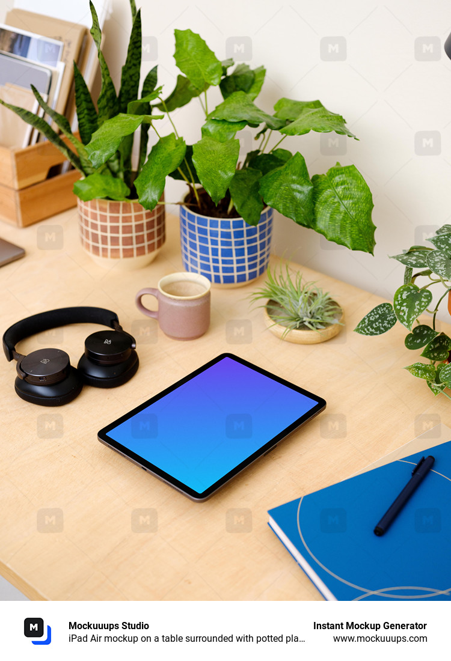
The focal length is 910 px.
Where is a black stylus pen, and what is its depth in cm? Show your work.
Position in the image: (404, 494)
Opposite edges: (377, 535), (431, 455)
Size in the image = sqrt((431 - 377)^2 + (535 - 455)^2) = 97 px
True size ≈ 11.7 cm
Depth = focal length * true size / size in the image = 910 * 11.7 / 97 = 109.8 cm
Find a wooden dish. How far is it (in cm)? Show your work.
Position in the image: (300, 332)
Opposite edges: (264, 322), (337, 335)
Size in the image = sqrt((337 - 264)^2 + (335 - 322)^2) = 74 px
True size ≈ 10.9 cm
Depth = focal length * true size / size in the image = 910 * 10.9 / 74 = 134.0 cm
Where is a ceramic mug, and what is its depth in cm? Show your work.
Position in the image: (180, 304)
Opposite edges: (147, 286), (209, 324)
Size in the image = sqrt((209 - 147)^2 + (324 - 286)^2) = 73 px
True size ≈ 10.7 cm
Depth = focal length * true size / size in the image = 910 * 10.7 / 73 = 133.4 cm
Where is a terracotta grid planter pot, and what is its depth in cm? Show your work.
Position in the image: (120, 228)
Opposite edges: (79, 224), (164, 232)
Size in the image = sqrt((164 - 79)^2 + (232 - 224)^2) = 85 px
True size ≈ 13.9 cm
Depth = focal length * true size / size in the image = 910 * 13.9 / 85 = 148.8 cm
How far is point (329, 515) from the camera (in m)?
1.096
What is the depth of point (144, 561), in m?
1.063
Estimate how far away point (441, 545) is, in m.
1.066
